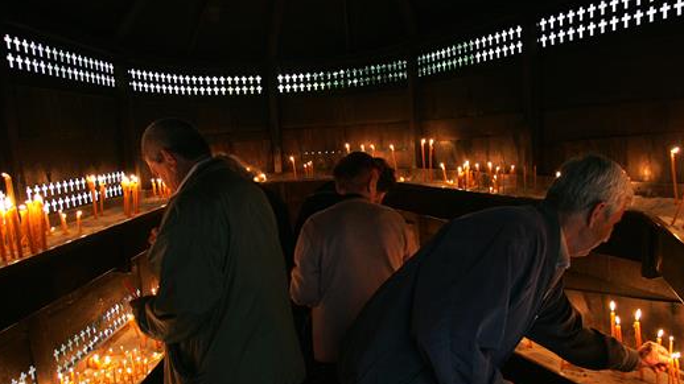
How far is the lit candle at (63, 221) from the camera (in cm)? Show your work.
Edges: (61, 210), (64, 232)
Physical size ~ 17.2 cm
Size in pixels = sqrt((64 - 61)**2 + (232 - 210)**2) = 22 px
Focal length ~ 570 px
Distance = focal length * physical size / size in pixels = 570 * 17.2 / 22 = 445.6 cm
